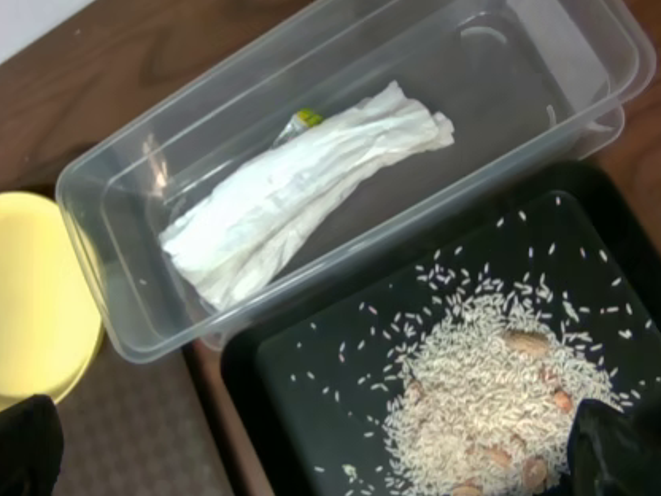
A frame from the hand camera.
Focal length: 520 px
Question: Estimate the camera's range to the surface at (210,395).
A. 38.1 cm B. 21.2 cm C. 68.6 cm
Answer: A

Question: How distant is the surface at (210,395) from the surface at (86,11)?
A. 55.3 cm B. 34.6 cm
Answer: B

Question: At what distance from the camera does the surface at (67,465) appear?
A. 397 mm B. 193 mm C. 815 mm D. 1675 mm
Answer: A

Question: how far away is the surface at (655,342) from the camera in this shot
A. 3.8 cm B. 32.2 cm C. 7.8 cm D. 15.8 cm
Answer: B

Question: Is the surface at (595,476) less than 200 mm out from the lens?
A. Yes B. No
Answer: A

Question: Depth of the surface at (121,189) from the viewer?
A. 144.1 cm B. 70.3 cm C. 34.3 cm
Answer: C

